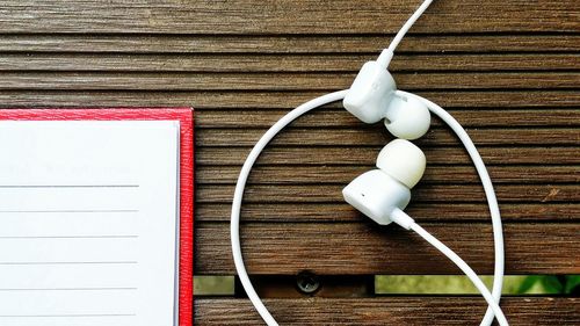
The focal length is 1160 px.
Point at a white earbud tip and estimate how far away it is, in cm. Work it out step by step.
Pixel: (403, 161)
Edge pixels: (383, 147), (422, 175)
Apparent span = √((422 − 383)² + (175 − 147)²) = 48 px
Physical span ≈ 1.3 cm
Depth = focal length × physical span ÷ apparent span = 1160 × 1.3 ÷ 48 = 31.4 cm
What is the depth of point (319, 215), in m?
0.322
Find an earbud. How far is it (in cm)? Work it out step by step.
Pixel: (385, 103)
Edge pixels: (354, 80), (426, 131)
Apparent span = √((426 − 354)² + (131 − 80)²) = 88 px
Physical span ≈ 2.4 cm
Depth = focal length × physical span ÷ apparent span = 1160 × 2.4 ÷ 88 = 31.6 cm
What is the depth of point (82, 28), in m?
0.322
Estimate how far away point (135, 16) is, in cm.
32.3
